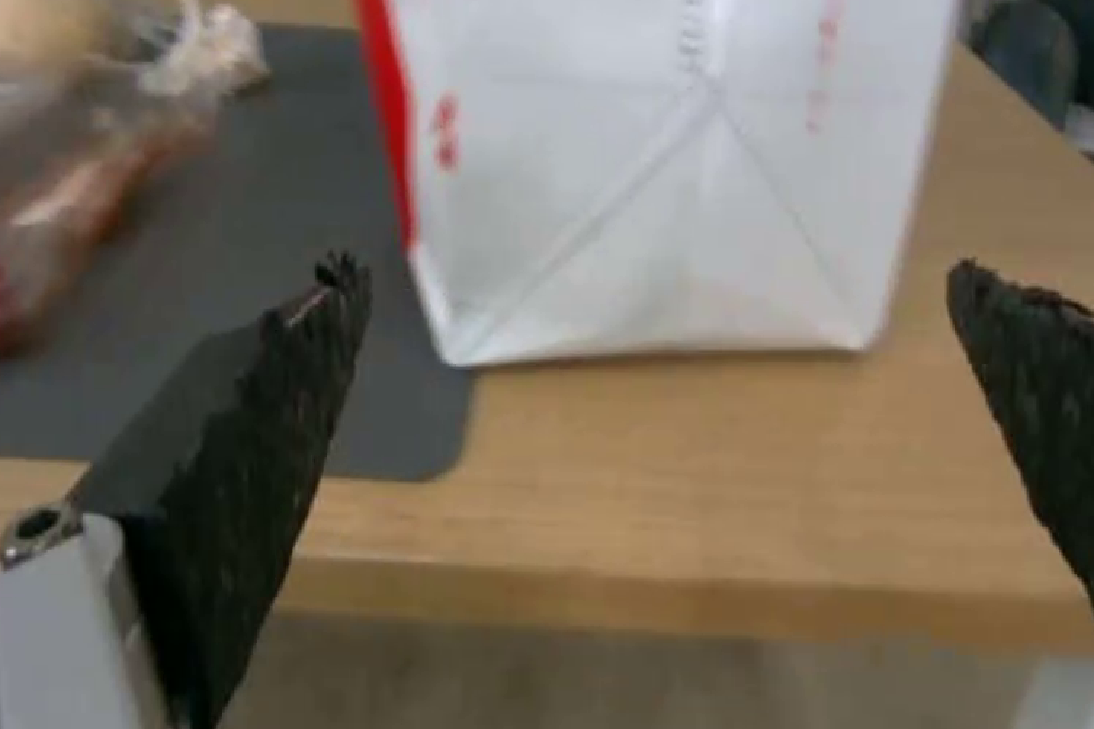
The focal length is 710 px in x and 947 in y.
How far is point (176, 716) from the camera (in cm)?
7.6
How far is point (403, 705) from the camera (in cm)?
109.1
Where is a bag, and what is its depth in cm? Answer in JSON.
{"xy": [679, 37], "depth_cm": 26.1}
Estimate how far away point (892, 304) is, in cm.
35.6
